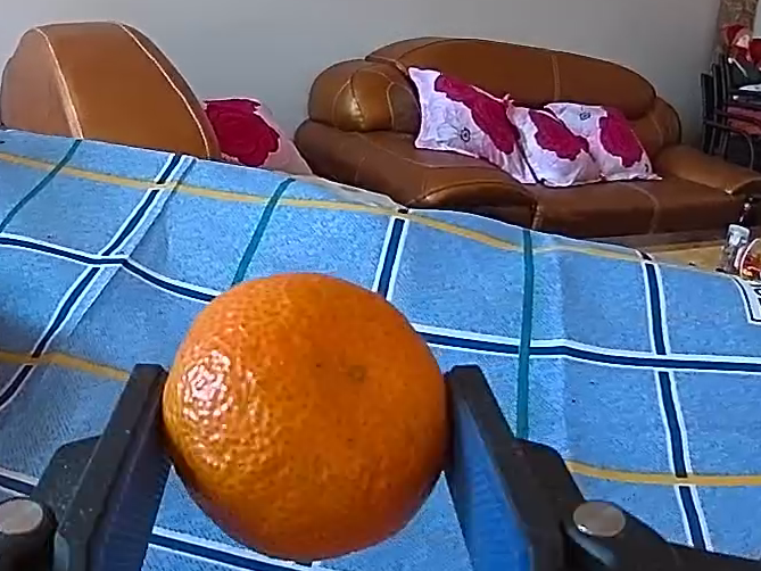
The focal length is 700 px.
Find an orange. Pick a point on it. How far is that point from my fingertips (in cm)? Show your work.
Where the fingertips would meet: pixel (307, 394), depth ≈ 12.9 cm
Orange: pixel (303, 412), depth ≈ 9.4 cm
Ahead = object depth - fingertip depth = 9.4 - 12.9 = -3.5 cm
Right of the fingertips ≈ -0.1 cm
Down from the fingertips ≈ -0.7 cm
Distance = √(ahead² + right² + down²) = √((-3.5)² + (-0.1)² + (-0.7)²) = 3.6 cm
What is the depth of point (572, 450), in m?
0.28
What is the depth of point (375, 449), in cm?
9.4
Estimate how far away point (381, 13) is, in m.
2.90
